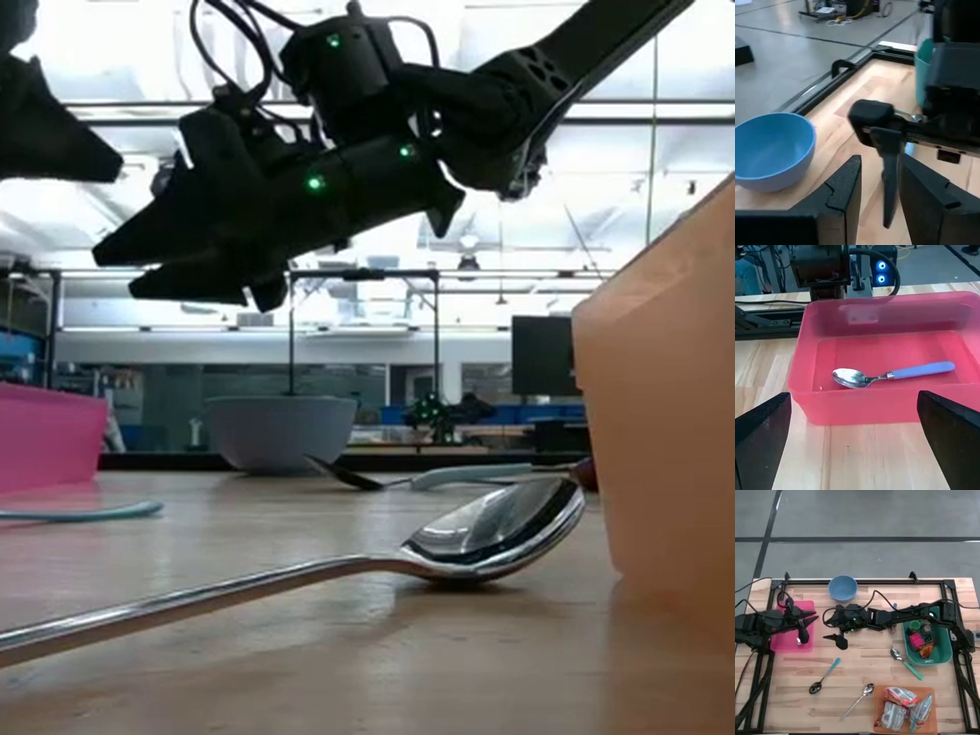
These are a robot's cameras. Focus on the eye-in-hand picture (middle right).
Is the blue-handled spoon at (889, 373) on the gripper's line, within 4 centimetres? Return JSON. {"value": false}
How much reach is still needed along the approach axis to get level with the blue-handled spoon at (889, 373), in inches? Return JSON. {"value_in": 6.9}
